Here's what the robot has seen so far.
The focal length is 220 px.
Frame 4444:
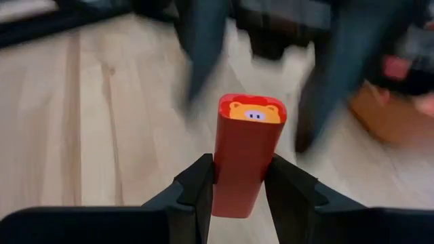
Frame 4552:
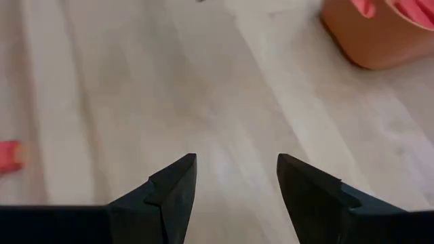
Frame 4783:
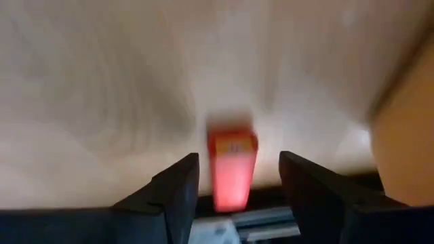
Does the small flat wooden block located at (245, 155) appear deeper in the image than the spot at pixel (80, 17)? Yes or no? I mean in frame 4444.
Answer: No.
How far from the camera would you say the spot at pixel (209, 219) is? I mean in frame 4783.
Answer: Looks like 0.162 m.
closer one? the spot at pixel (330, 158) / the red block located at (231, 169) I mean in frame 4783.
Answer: That would be the red block located at (231, 169).
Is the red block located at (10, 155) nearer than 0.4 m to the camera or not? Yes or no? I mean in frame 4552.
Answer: Yes.
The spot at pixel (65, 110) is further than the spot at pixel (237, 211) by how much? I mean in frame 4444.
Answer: Around 0.208 m, I think.
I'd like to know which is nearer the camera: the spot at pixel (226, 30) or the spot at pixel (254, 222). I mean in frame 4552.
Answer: The spot at pixel (254, 222) sits closer.
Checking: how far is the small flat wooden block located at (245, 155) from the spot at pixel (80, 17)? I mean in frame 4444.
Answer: Somewhere around 0.491 m.
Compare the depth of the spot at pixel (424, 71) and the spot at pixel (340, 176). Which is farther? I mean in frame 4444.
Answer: The spot at pixel (340, 176) is the more distant one.
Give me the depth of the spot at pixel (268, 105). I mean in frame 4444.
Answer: I'd estimate 0.079 m.
